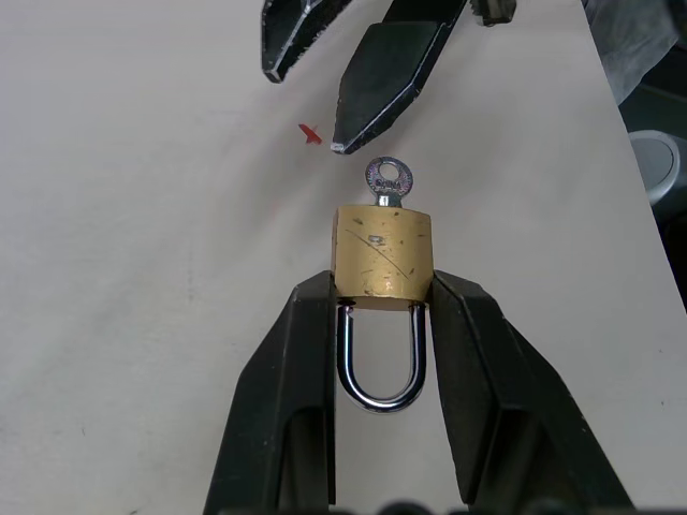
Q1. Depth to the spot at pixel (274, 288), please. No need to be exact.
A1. 170 millimeters.

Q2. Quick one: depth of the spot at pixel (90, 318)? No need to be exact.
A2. 159 millimeters.

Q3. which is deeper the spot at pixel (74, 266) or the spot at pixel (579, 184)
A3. The spot at pixel (579, 184).

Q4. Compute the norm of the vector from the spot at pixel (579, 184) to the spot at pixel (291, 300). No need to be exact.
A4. 186 millimeters.

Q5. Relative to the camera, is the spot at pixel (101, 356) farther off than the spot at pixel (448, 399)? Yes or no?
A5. Yes.

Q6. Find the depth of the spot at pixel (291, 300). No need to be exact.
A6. 82 millimeters.

